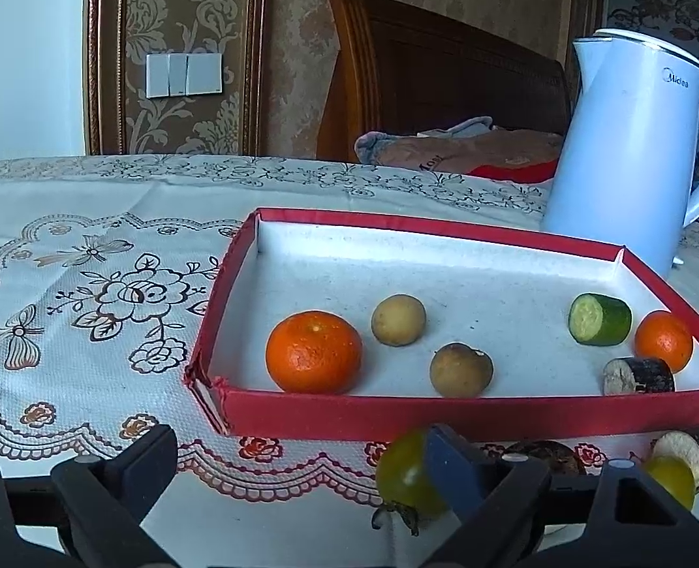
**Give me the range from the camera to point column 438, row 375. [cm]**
It's roughly 22.4 cm from the lens.

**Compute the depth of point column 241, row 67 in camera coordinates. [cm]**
Its depth is about 97.9 cm.

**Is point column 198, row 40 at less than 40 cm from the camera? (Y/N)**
N

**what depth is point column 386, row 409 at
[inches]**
7.2 in from the camera.

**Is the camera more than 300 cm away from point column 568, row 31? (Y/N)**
N

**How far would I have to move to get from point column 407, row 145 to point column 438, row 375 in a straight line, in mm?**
Close to 998 mm.

